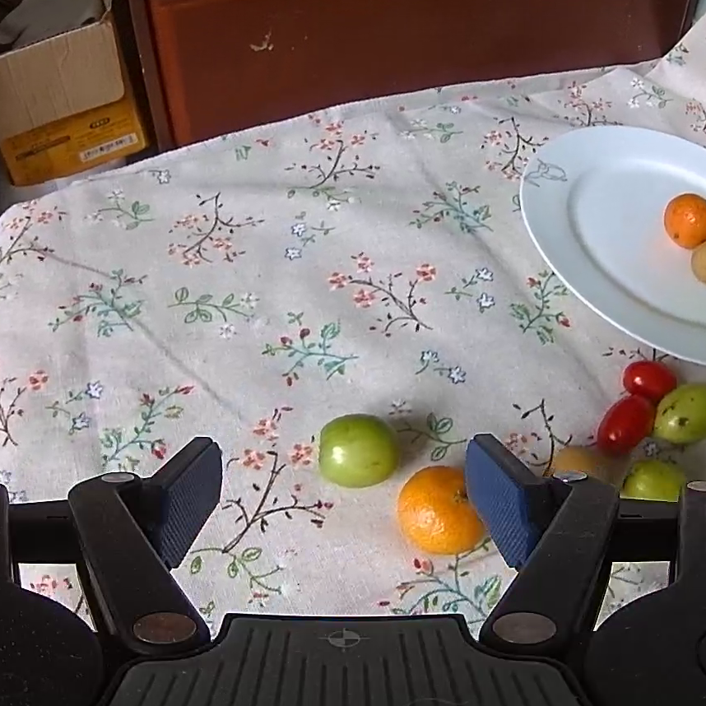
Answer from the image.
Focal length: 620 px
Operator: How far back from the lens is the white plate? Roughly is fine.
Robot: around 36cm
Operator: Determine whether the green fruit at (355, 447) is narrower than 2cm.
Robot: no
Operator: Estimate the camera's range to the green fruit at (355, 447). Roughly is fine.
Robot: around 23cm
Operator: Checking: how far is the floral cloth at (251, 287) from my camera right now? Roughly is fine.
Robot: around 31cm
